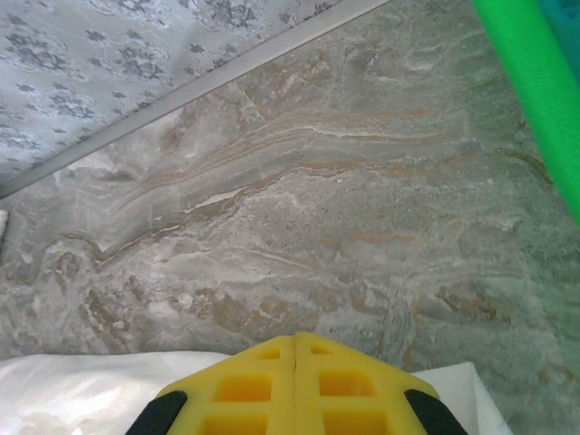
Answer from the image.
Range to the point at (393, 73)?
A: 79 millimeters
B: 454 millimeters
C: 141 millimeters
D: 253 millimeters
D
Report the depth value at the point at (130, 131).
A: 249 millimeters
B: 417 millimeters
C: 148 millimeters
D: 698 millimeters
B
What depth would a depth sensor at the camera report for the point at (258, 323)?
A: 394 millimeters
B: 274 millimeters
C: 191 millimeters
B
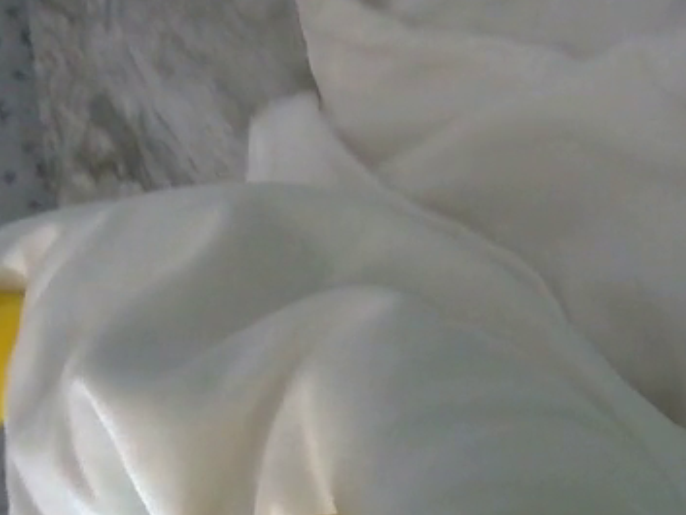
Range to the point at (348, 133)?
A: 567 millimeters
B: 286 millimeters
B
Report the depth value at the point at (228, 292).
A: 135 millimeters
B: 86 millimeters
C: 35 millimeters
D: 55 millimeters
A
What depth would a depth sensor at the camera report for the point at (191, 158)?
A: 197 millimeters
B: 1884 millimeters
C: 418 millimeters
D: 887 millimeters
C
